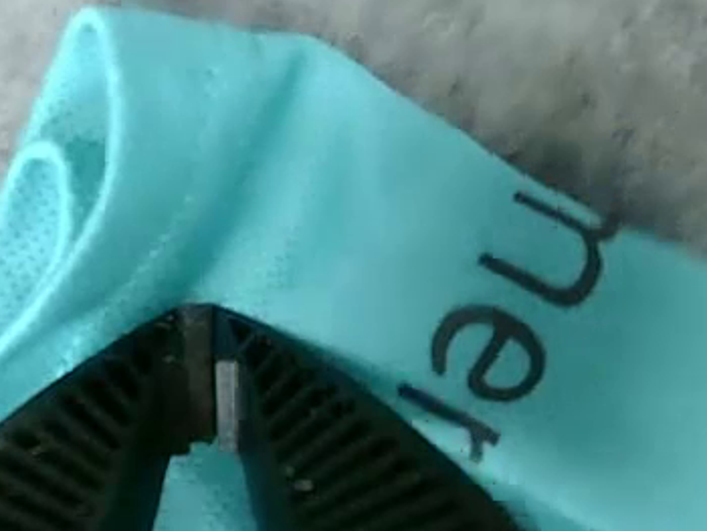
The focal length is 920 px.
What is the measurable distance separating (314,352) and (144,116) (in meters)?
0.04

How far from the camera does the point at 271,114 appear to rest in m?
0.10

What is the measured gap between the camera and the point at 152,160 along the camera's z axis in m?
0.10

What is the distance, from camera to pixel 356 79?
105mm

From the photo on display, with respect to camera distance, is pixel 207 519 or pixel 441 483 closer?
pixel 441 483

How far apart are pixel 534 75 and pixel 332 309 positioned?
37 millimetres

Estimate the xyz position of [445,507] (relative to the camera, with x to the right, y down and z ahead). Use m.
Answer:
(0.009, 0.023, 0.094)

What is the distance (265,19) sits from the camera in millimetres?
103

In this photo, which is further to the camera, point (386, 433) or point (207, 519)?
point (207, 519)

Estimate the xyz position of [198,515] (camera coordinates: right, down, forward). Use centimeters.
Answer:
(-2.2, 3.5, 13.0)

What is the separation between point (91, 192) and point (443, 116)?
0.04m

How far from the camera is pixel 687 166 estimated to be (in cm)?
11.9

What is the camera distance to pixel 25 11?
0.329ft

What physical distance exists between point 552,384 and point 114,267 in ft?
0.19

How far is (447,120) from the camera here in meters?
0.11

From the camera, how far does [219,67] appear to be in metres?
0.10

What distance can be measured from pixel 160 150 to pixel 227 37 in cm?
1.5

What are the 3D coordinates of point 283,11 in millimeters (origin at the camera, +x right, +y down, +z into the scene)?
(-8, -29, 103)

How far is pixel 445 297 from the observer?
116 millimetres

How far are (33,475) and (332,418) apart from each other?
3.2 centimetres
